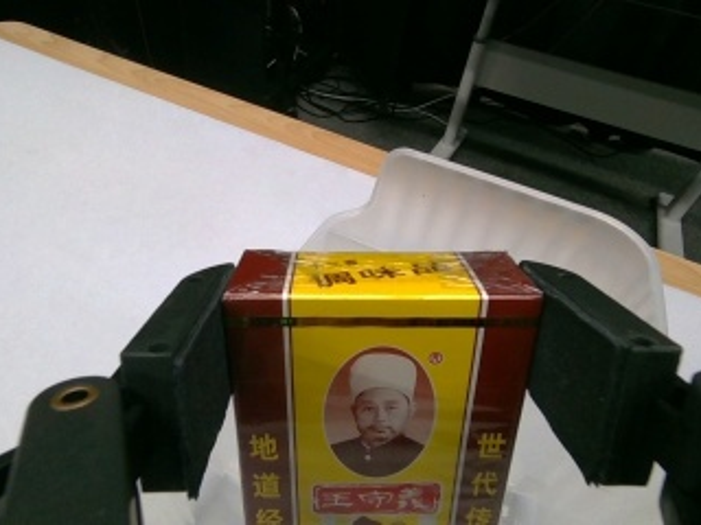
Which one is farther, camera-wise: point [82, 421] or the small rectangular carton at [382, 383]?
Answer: The small rectangular carton at [382, 383].
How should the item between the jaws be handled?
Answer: It should be held by its sides with gentle, even pressure so that the packaging is not crushed.
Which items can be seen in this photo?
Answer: A printed carton, a translucent plastic container, a table with a white surface, dark gripper jaws, cables and metal furniture legs are visible.
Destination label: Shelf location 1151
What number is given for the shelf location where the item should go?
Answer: Shelf location 1151.
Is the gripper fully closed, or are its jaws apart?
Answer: Its jaws are apart, around an object.
